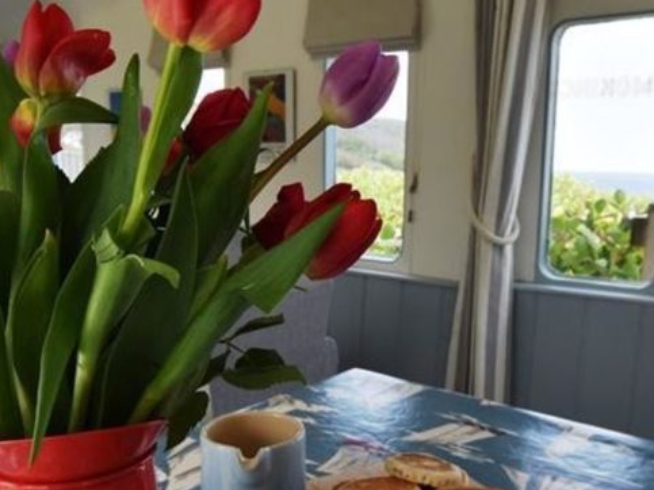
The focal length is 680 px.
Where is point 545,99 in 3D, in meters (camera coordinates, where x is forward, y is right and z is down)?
(2.56, 0.84, -0.55)

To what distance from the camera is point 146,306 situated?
42 cm

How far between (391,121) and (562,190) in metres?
0.86

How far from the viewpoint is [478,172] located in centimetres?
256

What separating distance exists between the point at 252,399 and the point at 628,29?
5.99ft

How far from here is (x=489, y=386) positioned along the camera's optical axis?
2.54 meters

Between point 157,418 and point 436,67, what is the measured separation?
103 inches

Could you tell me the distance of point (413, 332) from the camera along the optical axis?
2.96 m

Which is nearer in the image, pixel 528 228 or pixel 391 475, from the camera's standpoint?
pixel 391 475

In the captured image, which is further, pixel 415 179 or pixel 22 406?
pixel 415 179

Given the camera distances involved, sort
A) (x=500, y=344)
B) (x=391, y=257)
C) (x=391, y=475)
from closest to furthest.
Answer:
(x=391, y=475), (x=500, y=344), (x=391, y=257)

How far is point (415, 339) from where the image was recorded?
296 centimetres

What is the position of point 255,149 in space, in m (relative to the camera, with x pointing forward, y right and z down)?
(0.47, -0.05, -0.06)

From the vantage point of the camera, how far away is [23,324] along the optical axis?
394 mm

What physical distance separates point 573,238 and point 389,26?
1.19 metres

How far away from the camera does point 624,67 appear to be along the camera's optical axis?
94.4 inches

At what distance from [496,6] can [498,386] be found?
1406 millimetres

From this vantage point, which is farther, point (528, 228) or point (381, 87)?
point (528, 228)

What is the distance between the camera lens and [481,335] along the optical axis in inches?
99.8

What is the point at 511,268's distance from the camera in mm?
2554

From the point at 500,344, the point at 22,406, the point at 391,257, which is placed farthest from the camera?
the point at 391,257

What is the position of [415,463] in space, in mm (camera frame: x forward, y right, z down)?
(854, 116, 285)

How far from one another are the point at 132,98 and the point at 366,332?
2780 mm
